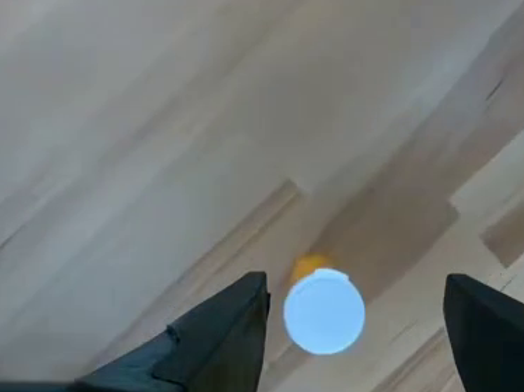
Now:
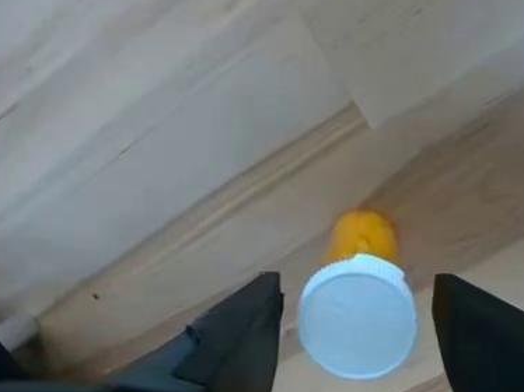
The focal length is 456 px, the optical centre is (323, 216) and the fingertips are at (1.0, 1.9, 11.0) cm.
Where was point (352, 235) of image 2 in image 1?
[309, 266]
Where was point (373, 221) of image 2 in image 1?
[320, 259]
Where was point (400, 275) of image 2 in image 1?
[348, 279]
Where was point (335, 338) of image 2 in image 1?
[311, 326]
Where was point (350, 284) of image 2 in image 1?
[317, 288]
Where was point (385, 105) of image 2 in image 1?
[313, 177]
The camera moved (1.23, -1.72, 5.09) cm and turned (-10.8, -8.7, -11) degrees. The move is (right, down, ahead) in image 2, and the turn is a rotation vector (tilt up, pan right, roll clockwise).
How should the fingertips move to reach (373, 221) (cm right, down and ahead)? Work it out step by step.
In image 1: (320, 259)
Lens distortion: small
Without the rotation = (320, 259) rotated by (10.8, 8.7, 11) degrees = (390, 178)
Parallax in y = 178 − 221 = -43 px
Pixels from centre = 178 − 216 = -38 px
Depth = (focal length × move down − pixels from centre × move ahead) / parallax = (456 × (-1.72) − (-38) × 5.09) / (-43) = (-784.32 − (-193.42)) / (-43) = -590.9 / (-43) = 13.7 cm
Right of the camera = (x − centre x) × depth / focal length = (373 − 323) × 13.7 / 456 = 1.5 cm
Down from the camera = (y − centre y) × depth / focal length = (221 − 216) × 13.7 / 456 = 0.2 cm
Offset = (right, down, depth) − fingertips = (1.5, 0.2, 13.7) − (1.0, 1.9, 11.0) = (0.5, -1.7, 2.7) cm
Would the fingertips close on that exact spot? no
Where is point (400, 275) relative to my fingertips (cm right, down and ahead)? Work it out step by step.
In image 1: (348, 279)
Lens distortion: small
Without the rotation = (348, 279) rotated by (10.8, 8.7, 11) degrees = (413, 204)
Parallax in y = 204 − 275 = -71 px
Pixels from centre = 204 − 216 = -12 px
Depth = (focal length × move down − pixels from centre × move ahead) / parallax = (456 × (-1.72) − (-12) × 5.09) / (-71) = (-784.32 − (-61.08)) / (-71) = -723.24 / (-71) = 10.2 cm
Right of the camera = (x − centre x) × depth / focal length = (400 − 323) × 10.2 / 456 = 1.7 cm
Down from the camera = (y − centre y) × depth / focal length = (275 − 216) × 10.2 / 456 = 1.3 cm
Offset = (right, down, depth) − fingertips = (1.7, 1.3, 10.2) − (1.0, 1.9, 11.0) = (0.7, -0.6, -0.8) cm
Would the fingertips close on that exact spot? yes
